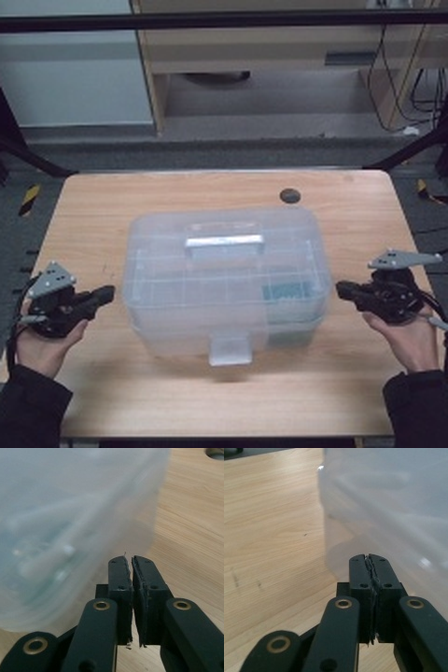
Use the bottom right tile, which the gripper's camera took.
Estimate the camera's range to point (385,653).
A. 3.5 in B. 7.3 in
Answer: B.
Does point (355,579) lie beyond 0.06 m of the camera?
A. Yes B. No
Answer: A.
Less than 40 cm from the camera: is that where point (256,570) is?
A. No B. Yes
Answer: B.
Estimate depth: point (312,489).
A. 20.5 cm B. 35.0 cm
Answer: B.
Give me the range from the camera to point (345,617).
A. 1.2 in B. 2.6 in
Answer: B.
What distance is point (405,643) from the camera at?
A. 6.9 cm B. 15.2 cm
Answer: A.
